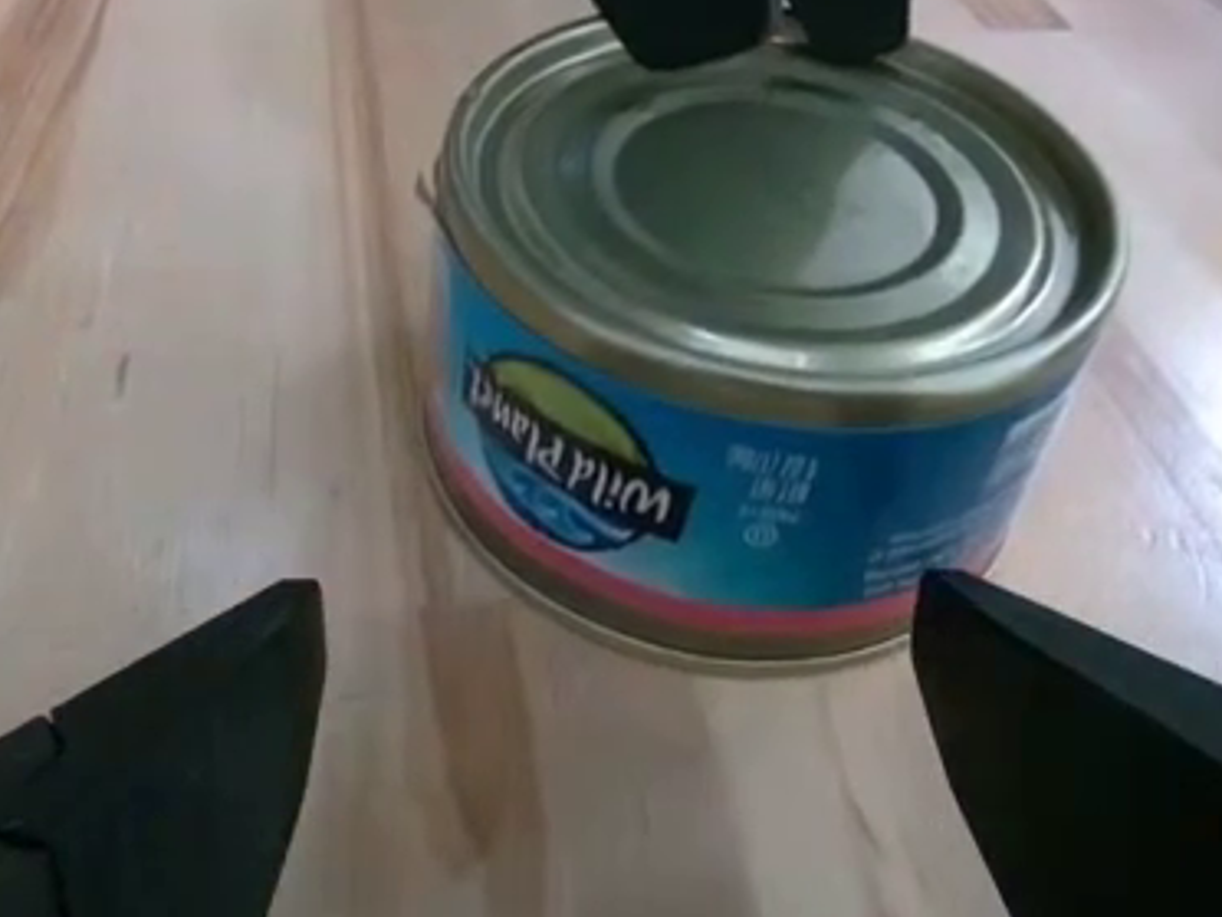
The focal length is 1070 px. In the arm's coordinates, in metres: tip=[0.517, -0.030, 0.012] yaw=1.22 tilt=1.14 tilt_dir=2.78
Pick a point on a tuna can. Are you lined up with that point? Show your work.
Tuna can: at (786, 261)
Spot straight below the gripper: (634, 730)
Gap right in the image ~ 0.015 m
Gap up in the image ~ 0.029 m
Image right, in the arm's axes = (cos(yaw), sin(yaw)) = (cos(1.22), sin(1.22)) = (0.344, 0.939)
Image up, in the arm's axes = (-sin(yaw), cos(yaw)) = (-0.939, 0.344)
Move = gap right * image right + gap up * image up = 0.015 * (0.344, 0.939) + 0.029 * (-0.939, 0.344) = (-0.022, 0.024) m
New position = tip + move = (0.517, -0.030) + (-0.022, 0.024) = (0.495, -0.006) m
Distance to move = sqrt((-0.022)**2 + 0.024**2) = 0.033 m
Lined up (within 0.02 m)? 0.033 >= 0.02, so no
